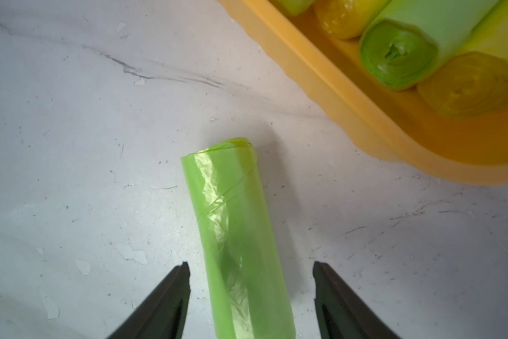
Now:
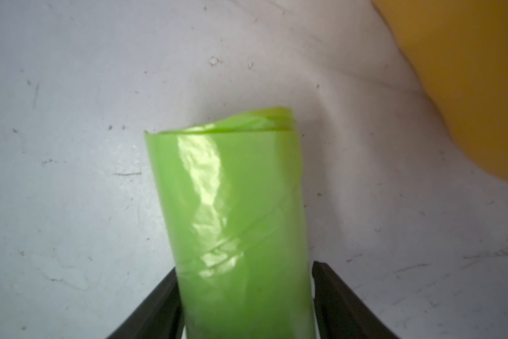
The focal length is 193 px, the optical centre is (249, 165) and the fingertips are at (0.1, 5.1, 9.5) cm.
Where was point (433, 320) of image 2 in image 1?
[380, 269]
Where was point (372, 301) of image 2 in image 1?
[332, 257]
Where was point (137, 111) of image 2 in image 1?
[173, 151]
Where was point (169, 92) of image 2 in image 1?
[190, 138]
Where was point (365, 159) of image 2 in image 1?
[307, 160]
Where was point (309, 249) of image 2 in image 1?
[282, 223]
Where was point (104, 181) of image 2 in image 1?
[157, 193]
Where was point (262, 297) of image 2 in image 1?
[236, 225]
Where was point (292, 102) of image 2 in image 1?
[258, 134]
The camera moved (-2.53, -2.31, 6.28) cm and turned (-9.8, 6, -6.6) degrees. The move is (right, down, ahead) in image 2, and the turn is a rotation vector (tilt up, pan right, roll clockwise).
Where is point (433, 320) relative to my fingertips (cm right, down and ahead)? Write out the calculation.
Same point in image 1: (380, 269)
Lens distortion: small
With the camera's turn undone = (380, 269) rotated by (9.8, -6, 6.6) degrees = (335, 236)
Parallax in x = 335 - 433 = -98 px
Pixels from centre = 335 - 249 = 86 px
Depth = (focal length * move right - pixels from centre * move ahead) / parallax = (193 * (-2.53) - 86 * 6.28) / (-98) = (-488.29 - 540.08) / (-98) = -1028.37 / (-98) = 10.5 cm
Right of the camera: about 10.1 cm
Down from the camera: about 7.9 cm
From the fingertips = (right, down, depth) - fingertips = (10.1, 7.9, 10.5) - (0.1, 5.1, 9.5) = (10.0, 2.8, 1.0) cm
If I closed now, would that point be between the fingertips? no
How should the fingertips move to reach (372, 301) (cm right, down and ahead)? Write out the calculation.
Same point in image 1: (332, 257)
Lens distortion: small
With the camera's turn undone = (332, 257) rotated by (9.8, -6, 6.6) degrees = (296, 224)
Parallax in y = 224 - 301 = -77 px
Pixels from centre = 224 - 165 = 59 px
Depth = (focal length * move down - pixels from centre * move ahead) / parallax = (193 * (-2.31) - 59 * 6.28) / (-77) = (-445.83 - 370.52) / (-77) = -816.35 / (-77) = 10.6 cm
Right of the camera: about 6.8 cm
Down from the camera: about 7.0 cm
From the fingertips = (right, down, depth) - fingertips = (6.8, 7.0, 10.6) - (0.1, 5.1, 9.5) = (6.7, 1.9, 1.1) cm
If I closed now, would that point be between the fingertips? no
